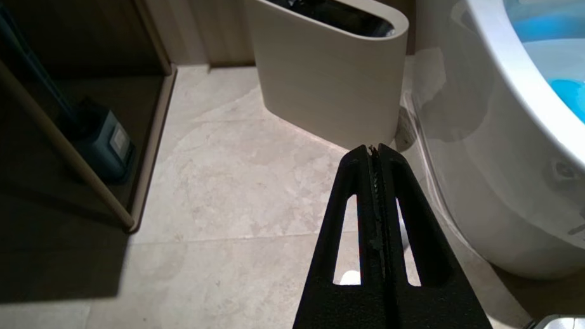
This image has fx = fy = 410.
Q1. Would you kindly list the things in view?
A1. I can see a pale bin, a glossy white toilet, a wooden shelf or cabinet frame with a dark container in it, a tiled floor and a black gripper.

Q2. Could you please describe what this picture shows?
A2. A black gripper points down over a pale stone-look floor in what looks like a bathroom, with a slim bin and a glossy white toilet bowl holding bluish water nearby.

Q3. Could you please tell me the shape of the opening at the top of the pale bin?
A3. A long, rounded oval

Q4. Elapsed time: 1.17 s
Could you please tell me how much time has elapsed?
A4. 1.17 s

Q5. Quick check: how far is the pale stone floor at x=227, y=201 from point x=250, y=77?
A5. approximately 373 millimeters

